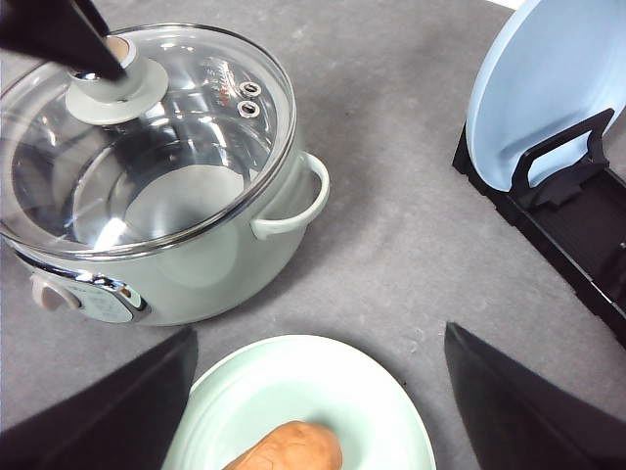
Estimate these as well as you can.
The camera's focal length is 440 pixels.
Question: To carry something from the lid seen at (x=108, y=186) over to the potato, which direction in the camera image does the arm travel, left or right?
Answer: right

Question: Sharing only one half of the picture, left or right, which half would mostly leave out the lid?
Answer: right

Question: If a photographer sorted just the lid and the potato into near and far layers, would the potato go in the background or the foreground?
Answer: the foreground

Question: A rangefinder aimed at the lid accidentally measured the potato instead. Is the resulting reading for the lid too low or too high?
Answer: too low

